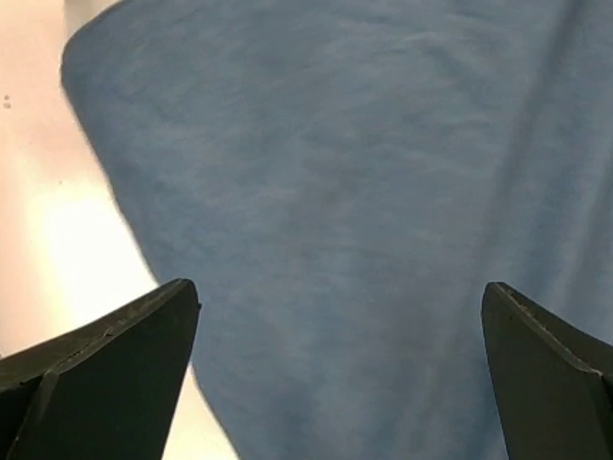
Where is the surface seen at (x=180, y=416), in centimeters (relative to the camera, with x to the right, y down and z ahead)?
(-8.2, 12.2, 37.6)

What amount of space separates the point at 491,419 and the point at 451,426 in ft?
0.07

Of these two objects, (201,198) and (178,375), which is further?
(201,198)

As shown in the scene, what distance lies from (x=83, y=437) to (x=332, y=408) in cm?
20.2

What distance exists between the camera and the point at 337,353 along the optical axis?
283 mm

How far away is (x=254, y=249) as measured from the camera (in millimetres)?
286

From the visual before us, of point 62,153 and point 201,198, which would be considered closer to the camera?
point 201,198

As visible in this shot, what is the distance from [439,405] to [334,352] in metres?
0.06

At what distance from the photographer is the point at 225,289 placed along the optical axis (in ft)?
0.94

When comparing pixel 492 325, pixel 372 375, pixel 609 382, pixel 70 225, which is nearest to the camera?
pixel 609 382

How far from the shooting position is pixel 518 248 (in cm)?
28.8

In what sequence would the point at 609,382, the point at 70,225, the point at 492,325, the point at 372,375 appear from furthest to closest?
the point at 70,225, the point at 372,375, the point at 492,325, the point at 609,382

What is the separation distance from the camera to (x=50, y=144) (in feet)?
1.28

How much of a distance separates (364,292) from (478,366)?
2.73 inches

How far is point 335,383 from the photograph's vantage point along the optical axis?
0.28 meters

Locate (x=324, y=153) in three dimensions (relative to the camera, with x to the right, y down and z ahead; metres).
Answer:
(0.010, -0.040, 0.288)

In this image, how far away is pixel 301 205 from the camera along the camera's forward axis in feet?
0.94

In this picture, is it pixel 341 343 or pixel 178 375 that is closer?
pixel 178 375

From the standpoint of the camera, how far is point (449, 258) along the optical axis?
28.4cm

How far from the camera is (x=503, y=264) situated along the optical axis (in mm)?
287

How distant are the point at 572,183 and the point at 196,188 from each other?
7.83 inches

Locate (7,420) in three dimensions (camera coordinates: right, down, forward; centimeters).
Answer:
(-3.8, 2.4, 7.5)
